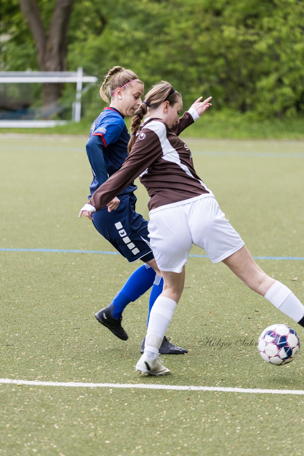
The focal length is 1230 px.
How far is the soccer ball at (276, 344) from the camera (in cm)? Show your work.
Opposite edges: (257, 344), (299, 344)
Actual span ≈ 25.5 cm
Apparent span = 299 − 257 = 42 px
Depth = focal length × actual span / apparent span = 1230 × 25.5 / 42 = 746.8 cm
